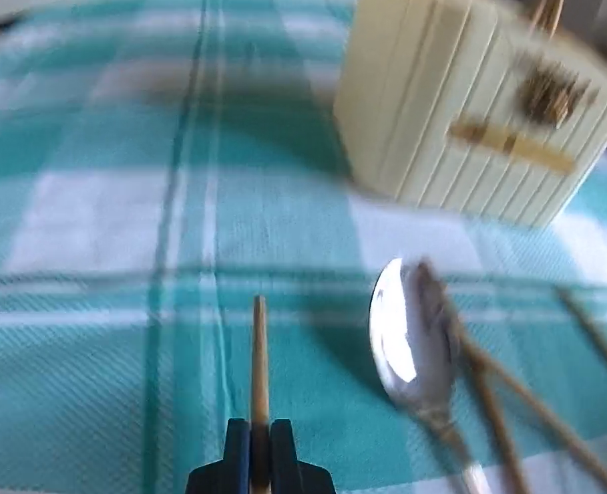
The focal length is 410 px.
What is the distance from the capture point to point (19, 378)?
12.7 cm

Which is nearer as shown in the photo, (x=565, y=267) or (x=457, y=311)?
(x=457, y=311)

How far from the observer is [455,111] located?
0.624ft

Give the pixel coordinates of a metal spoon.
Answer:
(406, 347)

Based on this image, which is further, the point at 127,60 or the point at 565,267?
the point at 127,60

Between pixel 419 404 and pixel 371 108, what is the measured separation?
156 mm

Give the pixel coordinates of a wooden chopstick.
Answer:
(260, 367)

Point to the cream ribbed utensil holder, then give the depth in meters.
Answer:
(479, 106), 0.187 meters

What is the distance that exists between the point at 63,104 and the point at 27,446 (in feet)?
0.83

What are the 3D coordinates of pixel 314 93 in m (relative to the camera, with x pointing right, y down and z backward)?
(0.012, -0.126, -0.321)

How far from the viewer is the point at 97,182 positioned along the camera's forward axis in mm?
208

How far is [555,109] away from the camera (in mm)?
182

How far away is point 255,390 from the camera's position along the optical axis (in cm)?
12.5

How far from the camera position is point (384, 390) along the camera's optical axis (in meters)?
0.16

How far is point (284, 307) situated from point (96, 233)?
98 millimetres

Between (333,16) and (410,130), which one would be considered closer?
(410,130)

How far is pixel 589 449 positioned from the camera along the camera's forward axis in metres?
0.15

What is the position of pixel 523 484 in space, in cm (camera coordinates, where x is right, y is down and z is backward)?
(9.6, 9.2, -13.4)

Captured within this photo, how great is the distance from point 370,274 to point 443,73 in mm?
104

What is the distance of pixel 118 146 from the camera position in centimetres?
23.3
